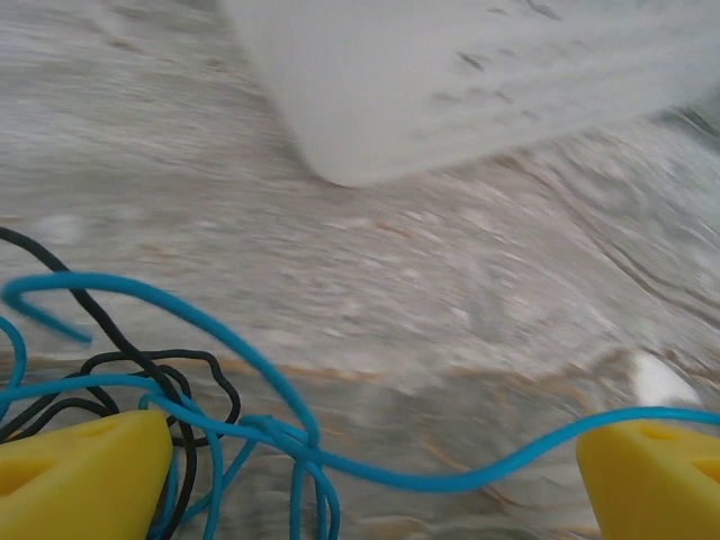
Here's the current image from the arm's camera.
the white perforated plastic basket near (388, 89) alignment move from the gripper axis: 3 millimetres to the right / 66 millimetres up
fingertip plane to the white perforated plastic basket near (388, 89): 31 millimetres
